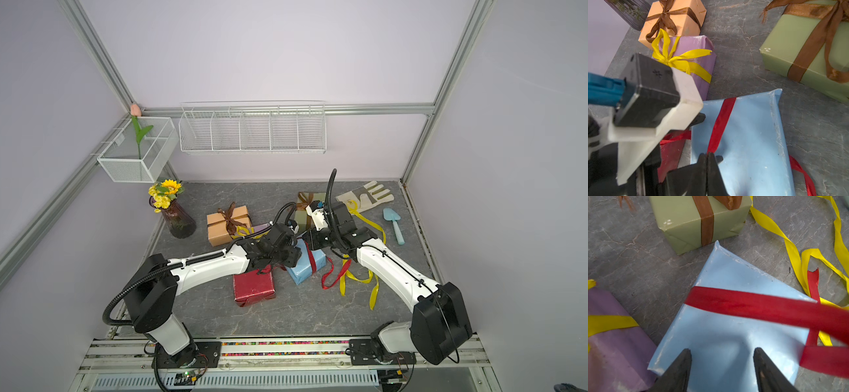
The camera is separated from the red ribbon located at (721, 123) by 20 cm.
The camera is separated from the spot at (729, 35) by 31 cm.
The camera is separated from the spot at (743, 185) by 17 cm.
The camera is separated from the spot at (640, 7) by 41 cm.
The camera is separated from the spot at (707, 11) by 36 cm.
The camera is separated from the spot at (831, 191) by 21 cm.
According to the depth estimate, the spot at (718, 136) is 20 cm from the camera.
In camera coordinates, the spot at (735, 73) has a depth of 29 cm.
